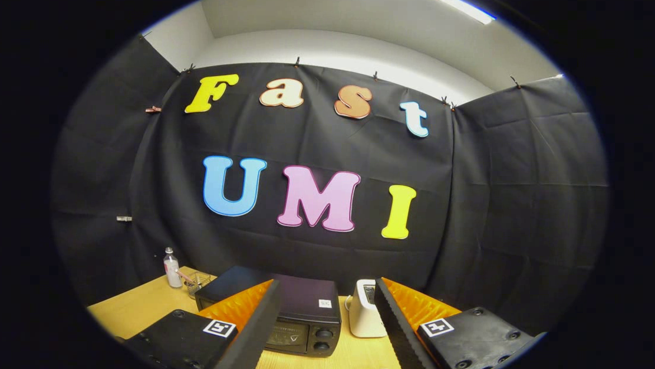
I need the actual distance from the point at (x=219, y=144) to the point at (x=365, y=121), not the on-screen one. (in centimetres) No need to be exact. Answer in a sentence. The distance of the point at (x=219, y=144) from the point at (x=365, y=121) is about 74 cm.
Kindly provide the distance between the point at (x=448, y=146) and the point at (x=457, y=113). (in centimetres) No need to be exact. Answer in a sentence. Taking depth into account, the point at (x=448, y=146) and the point at (x=457, y=113) are 33 cm apart.
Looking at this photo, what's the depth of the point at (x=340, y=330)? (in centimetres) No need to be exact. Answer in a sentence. The image puts the point at (x=340, y=330) at a depth of 28 cm.
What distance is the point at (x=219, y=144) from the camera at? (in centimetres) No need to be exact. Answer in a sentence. The distance between the lens and the point at (x=219, y=144) is 83 cm.
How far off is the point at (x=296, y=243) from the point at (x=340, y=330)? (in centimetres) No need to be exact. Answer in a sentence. In the real scene, the point at (x=340, y=330) and the point at (x=296, y=243) are separated by 57 cm, point to point.
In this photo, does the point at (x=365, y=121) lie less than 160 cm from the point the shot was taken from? Yes
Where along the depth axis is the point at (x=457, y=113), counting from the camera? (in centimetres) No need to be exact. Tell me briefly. The point at (x=457, y=113) sits 102 cm from the camera.
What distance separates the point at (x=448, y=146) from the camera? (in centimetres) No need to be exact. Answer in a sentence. From where the picture was taken, the point at (x=448, y=146) is about 101 cm away.
